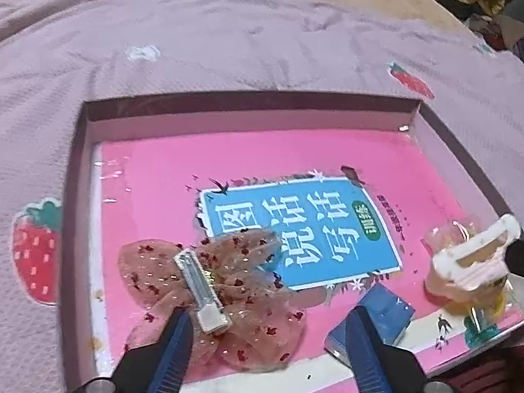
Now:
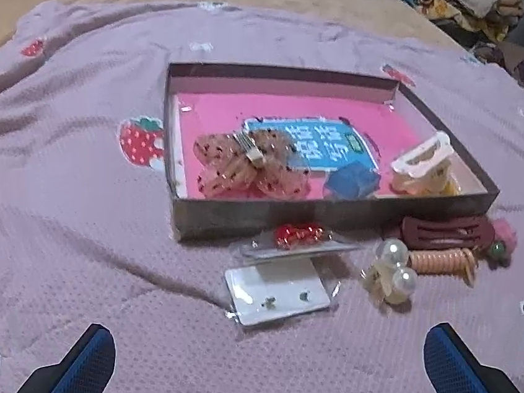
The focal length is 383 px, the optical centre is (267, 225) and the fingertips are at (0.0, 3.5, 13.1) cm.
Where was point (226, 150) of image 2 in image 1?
[165, 296]
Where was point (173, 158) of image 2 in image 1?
[87, 290]
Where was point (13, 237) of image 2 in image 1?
out of view
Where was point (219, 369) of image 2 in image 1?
out of view
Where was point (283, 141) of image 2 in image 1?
[259, 256]
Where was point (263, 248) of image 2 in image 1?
out of view
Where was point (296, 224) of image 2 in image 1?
out of view
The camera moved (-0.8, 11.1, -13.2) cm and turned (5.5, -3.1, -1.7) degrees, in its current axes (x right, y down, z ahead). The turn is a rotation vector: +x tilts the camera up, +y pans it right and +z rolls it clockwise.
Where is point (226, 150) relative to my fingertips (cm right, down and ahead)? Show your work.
Match in image 1: (165, 296)
Lens distortion: small
Corrected for the turn = (165, 296) rotated by (-5.5, 3.1, 1.7) degrees = (182, 331)
Shift in y = 331 - 150 = 181 px
Pixels from centre = 331 - 225 = 106 px
Depth = (focal length * move down - pixels from centre * move ahead) / shift = (383 * 11.1 - 106 * (-13.2)) / 181 = (4251.3 - (-1399.2)) / 181 = 5650.5 / 181 = 31.2 cm
Right of the camera ≈ -3.5 cm
Down from the camera ≈ -6.2 cm
From the fingertips = (right, down, depth) - fingertips = (-3.5, -6.2, 31.2) - (0.0, 3.5, 13.1) = (-3.5, -9.7, 18.1) cm
Between the fingers? no
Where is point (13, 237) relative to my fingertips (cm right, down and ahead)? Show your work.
Match in image 1: out of view, so can't triangulate
Depth ≈ 24.2 cm
Right of the camera ≈ -19.2 cm
Down from the camera ≈ 0.9 cm
From the fingertips = (right, down, depth) - fingertips = (-19.2, 0.9, 24.2) - (0.0, 3.5, 13.1) = (-19.2, -2.6, 11.1) cm
Between the fingers? no
